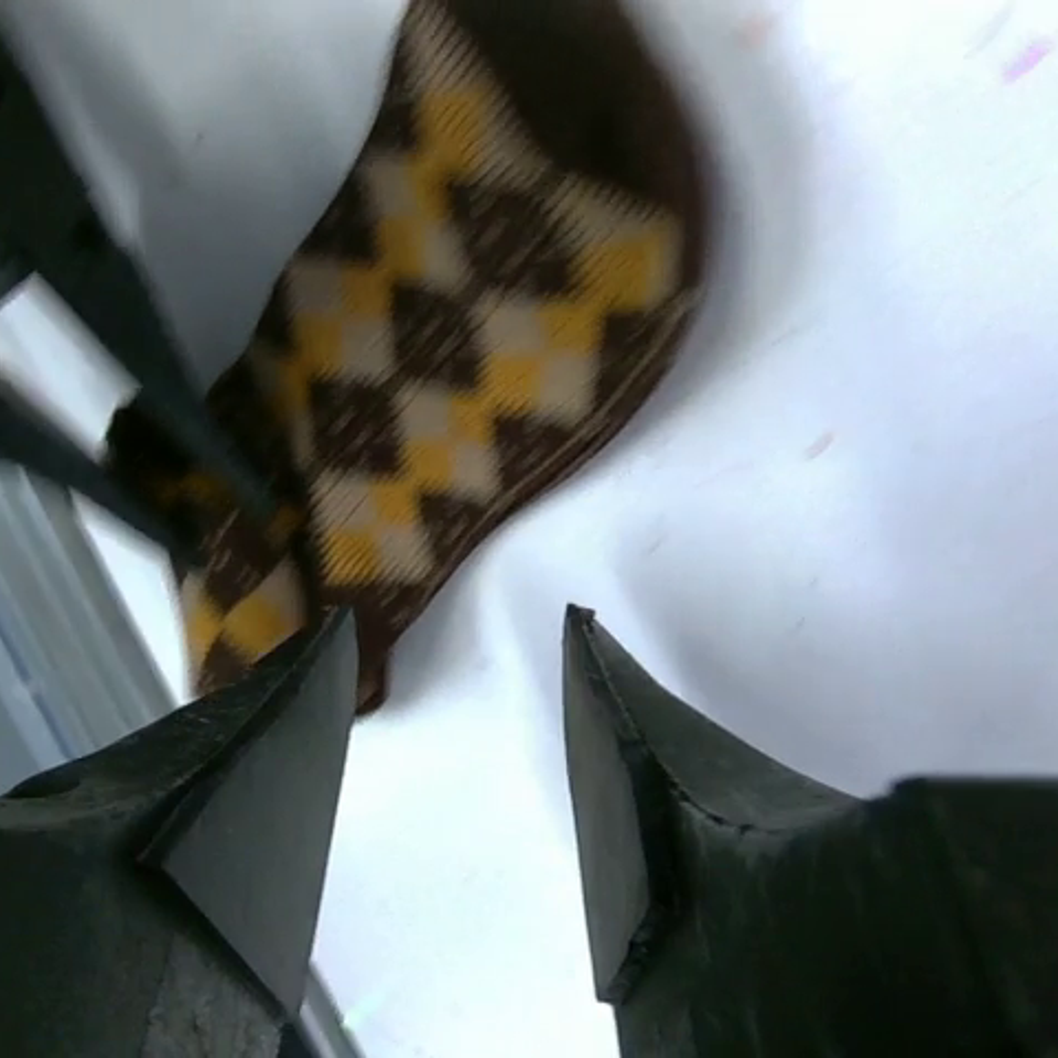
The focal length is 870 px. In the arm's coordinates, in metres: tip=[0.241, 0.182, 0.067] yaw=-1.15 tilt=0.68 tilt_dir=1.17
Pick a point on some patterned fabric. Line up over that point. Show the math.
Patterned fabric: pixel (477, 314)
Going straight down, the gripper lands at: (589, 521)
Gap right in the image ≈ -0.019 m
Gap up in the image ≈ 0.047 m
Image right, in the arm's axes = (cos(yaw), sin(yaw)) = (cos(-1.15), sin(-1.15)) = (0.408, -0.913)
Image up, in the arm's axes = (-sin(yaw), cos(yaw)) = (0.913, 0.408)
Move = gap right × image right + gap up × image up = -0.019 × (0.408, -0.913) + 0.047 × (0.913, 0.408) = (0.035, 0.037) m
Target = tip + move = (0.241, 0.182) + (0.035, 0.037) = (0.276, 0.219) m
Length of the move = √(0.035² + 0.037²) = 0.051 m
Lined up already (within 0.02 m)? 0.051 ≥ 0.02, so no
